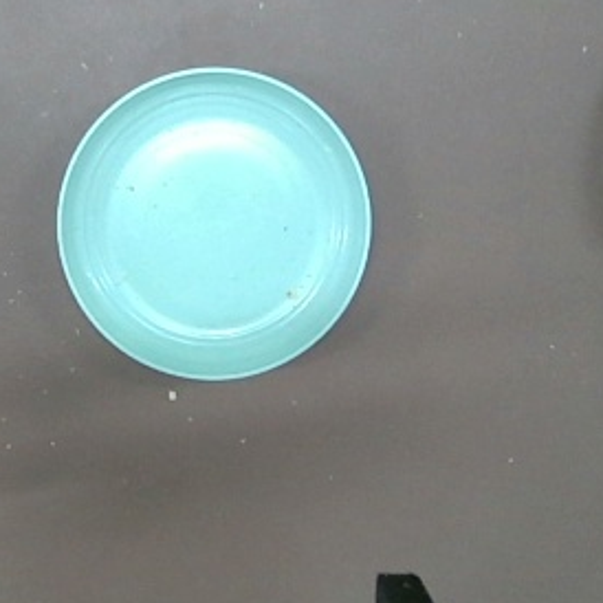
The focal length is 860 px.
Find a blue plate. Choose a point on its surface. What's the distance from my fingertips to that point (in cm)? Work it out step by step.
Where the fingertips would meet: pixel (127, 591), depth ≈ 16.4 cm
Blue plate: pixel (214, 194), depth ≈ 55.0 cm
Ahead = object depth - fingertip depth = 55.0 - 16.4 = 38.6 cm
Right of the fingertips ≈ 3.2 cm
Down from the fingertips ≈ -11.0 cm
Total distance = √(ahead² + right² + down²) = √(38.6² + 3.2² + (-11.0)²) = 40.3 cm
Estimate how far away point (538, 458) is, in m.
0.581
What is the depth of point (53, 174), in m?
0.555
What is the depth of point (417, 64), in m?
0.545
